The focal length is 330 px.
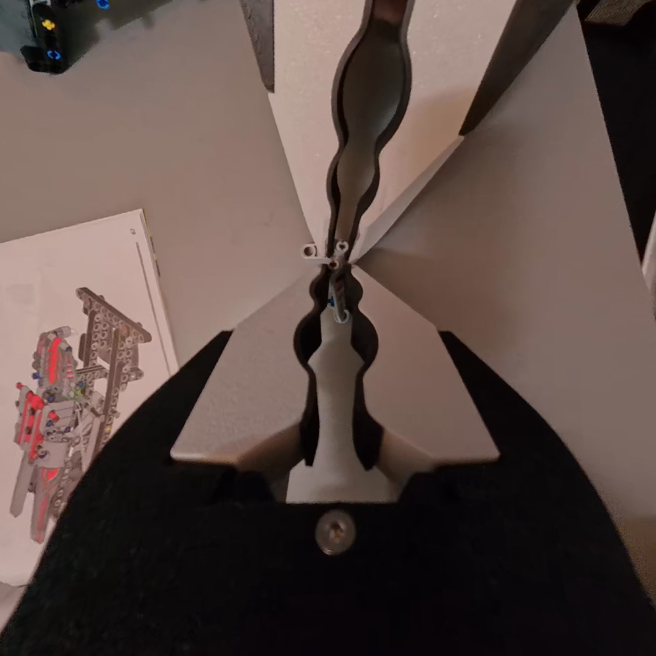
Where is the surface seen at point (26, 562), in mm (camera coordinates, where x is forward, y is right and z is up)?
(195, -163, -125)

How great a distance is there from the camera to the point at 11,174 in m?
0.18

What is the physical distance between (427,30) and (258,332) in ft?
0.31

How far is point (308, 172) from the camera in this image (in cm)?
11.4

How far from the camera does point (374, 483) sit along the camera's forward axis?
181 millimetres

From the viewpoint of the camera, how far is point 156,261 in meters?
0.18

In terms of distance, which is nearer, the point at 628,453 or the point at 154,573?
the point at 154,573

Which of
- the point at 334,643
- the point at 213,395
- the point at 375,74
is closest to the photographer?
the point at 334,643

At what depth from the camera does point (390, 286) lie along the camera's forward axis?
0.549 ft

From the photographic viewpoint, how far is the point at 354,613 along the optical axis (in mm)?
45

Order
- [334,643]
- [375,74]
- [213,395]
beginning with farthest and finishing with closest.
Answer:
[375,74] > [213,395] > [334,643]

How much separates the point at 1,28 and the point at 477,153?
23.1cm

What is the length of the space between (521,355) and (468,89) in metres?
0.12

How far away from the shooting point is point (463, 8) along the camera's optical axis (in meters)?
0.08

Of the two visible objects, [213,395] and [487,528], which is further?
[213,395]

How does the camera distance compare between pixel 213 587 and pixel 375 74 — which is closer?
pixel 213 587

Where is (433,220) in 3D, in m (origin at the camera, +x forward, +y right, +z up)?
(0.161, 0.053, 0.055)

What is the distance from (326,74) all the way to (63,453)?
22.8 cm

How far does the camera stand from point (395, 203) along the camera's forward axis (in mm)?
117

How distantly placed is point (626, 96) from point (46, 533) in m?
0.43

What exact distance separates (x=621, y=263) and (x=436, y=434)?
15.5 centimetres

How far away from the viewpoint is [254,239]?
172 millimetres

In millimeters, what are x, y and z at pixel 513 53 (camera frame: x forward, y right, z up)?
(83, 51, 75)
